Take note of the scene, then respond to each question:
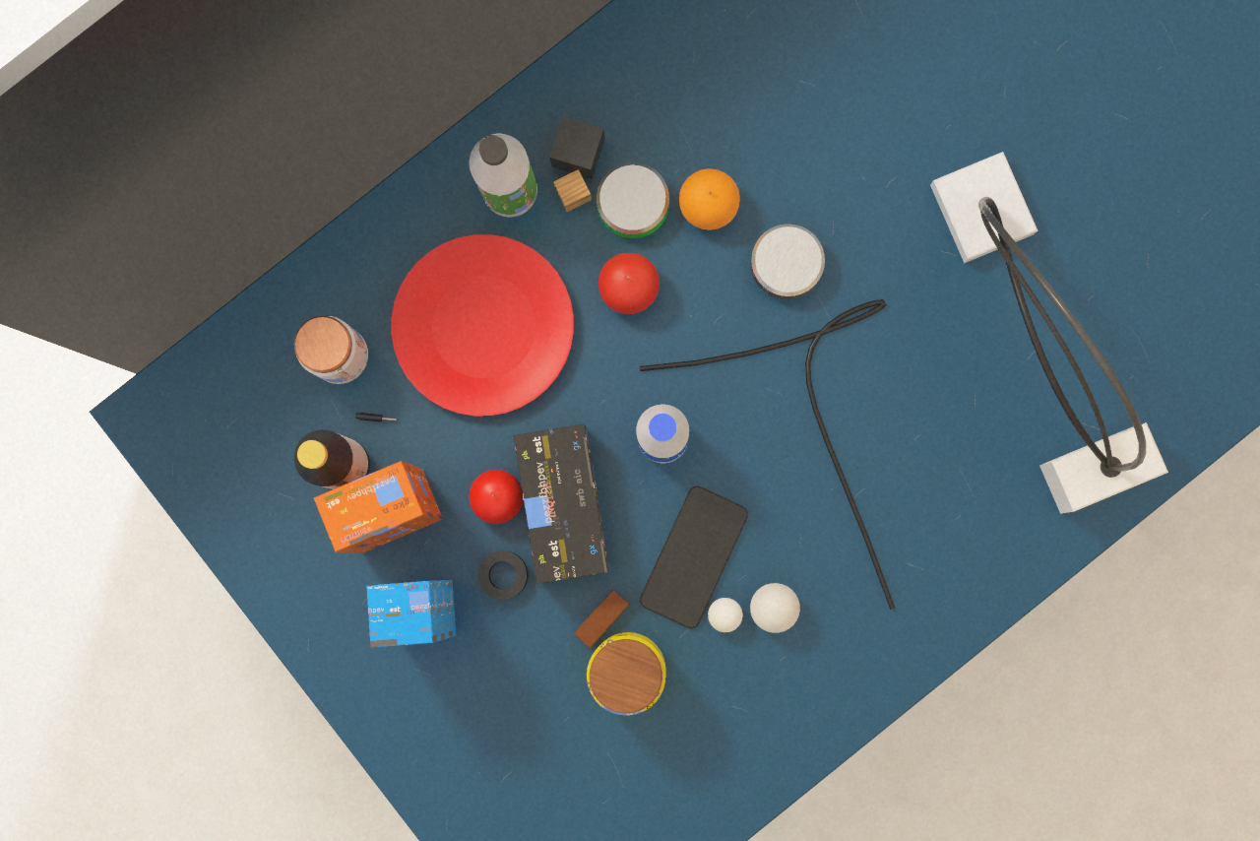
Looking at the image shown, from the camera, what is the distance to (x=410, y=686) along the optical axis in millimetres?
2048

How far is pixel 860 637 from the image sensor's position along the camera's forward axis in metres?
2.04

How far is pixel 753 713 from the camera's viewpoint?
2.04 metres

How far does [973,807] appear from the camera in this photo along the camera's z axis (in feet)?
8.91

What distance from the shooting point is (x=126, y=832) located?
2.74 meters

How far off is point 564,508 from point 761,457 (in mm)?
245

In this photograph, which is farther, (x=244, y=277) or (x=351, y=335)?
(x=244, y=277)

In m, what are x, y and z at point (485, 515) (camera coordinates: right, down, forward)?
(-0.165, 0.109, 2.016)

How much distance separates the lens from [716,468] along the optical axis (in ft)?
6.76

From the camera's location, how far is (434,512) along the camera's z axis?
2.01 metres

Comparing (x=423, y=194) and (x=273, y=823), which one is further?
(x=273, y=823)

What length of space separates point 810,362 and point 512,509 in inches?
15.28

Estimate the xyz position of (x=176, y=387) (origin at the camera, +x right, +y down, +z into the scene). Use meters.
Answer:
(-0.535, -0.039, 2.084)

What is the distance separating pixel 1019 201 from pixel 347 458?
82.6 cm

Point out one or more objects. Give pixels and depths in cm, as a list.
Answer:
- can (633,200): 205.5 cm
- bottle (503,174): 192.8 cm

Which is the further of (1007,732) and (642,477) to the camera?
(1007,732)

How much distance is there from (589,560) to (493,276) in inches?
14.22

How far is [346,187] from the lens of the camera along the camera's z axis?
2.50 metres
